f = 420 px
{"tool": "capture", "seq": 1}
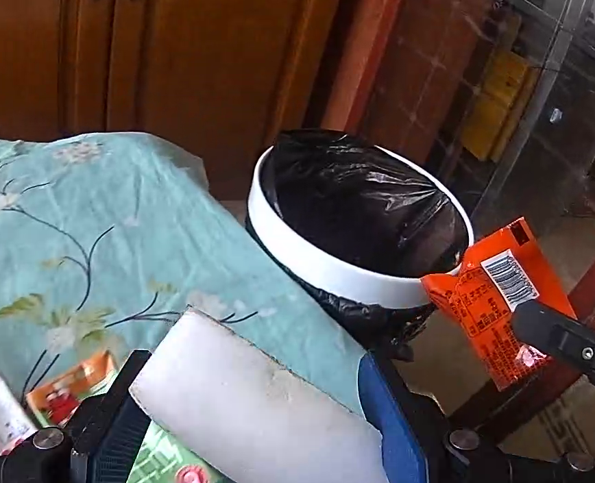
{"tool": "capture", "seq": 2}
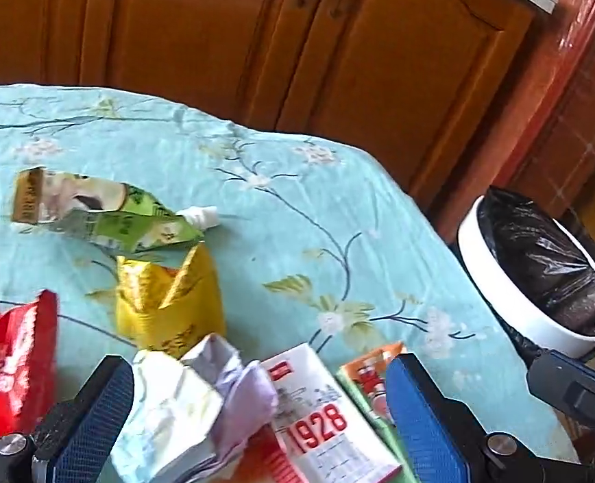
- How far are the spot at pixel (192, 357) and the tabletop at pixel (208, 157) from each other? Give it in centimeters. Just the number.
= 22.8
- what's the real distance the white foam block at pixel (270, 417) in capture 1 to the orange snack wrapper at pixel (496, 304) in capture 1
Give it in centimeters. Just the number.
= 12.3
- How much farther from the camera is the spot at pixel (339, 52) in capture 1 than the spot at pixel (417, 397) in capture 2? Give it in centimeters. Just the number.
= 82.5
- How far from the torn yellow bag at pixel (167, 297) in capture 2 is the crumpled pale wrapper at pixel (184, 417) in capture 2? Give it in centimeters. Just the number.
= 6.4
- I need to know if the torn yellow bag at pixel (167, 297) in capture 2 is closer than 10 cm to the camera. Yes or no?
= no
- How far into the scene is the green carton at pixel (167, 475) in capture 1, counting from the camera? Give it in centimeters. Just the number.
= 14.9
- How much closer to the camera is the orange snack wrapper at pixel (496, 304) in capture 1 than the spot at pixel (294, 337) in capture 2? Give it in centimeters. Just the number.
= 9.0
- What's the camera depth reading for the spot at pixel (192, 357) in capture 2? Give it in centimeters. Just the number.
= 17.7
